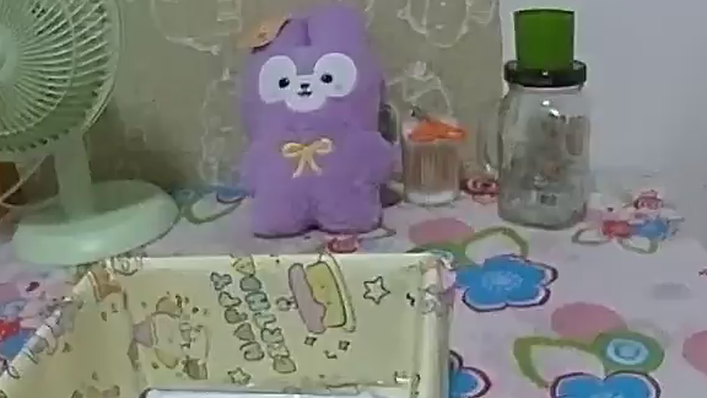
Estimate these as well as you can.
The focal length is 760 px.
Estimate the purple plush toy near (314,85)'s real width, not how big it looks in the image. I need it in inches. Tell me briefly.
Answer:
In reality, the purple plush toy near (314,85) is 5 in wide.
